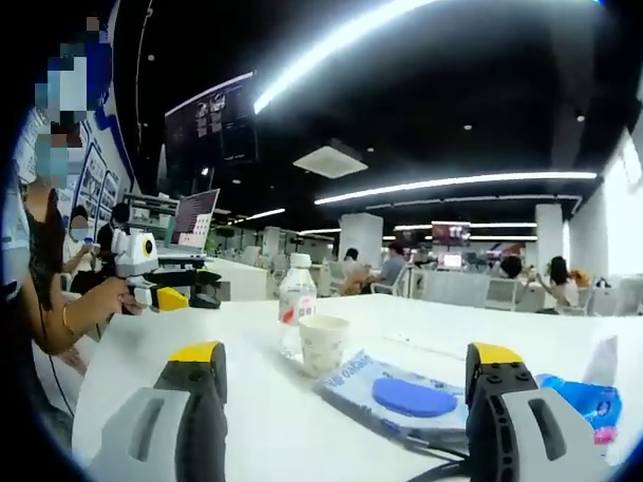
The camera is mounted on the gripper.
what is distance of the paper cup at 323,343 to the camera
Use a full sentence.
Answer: The distance from the camera to the paper cup at 323,343 is 0.27 m.
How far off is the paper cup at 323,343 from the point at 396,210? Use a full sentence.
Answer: The paper cup at 323,343 lies at a distance from the point at 396,210 of about 5.43 m.
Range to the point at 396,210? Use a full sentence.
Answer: The point at 396,210 lies at roughly 5.29 m from the camera.
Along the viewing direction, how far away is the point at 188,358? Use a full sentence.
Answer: From where the picture was taken, the point at 188,358 is about 0.08 m away.
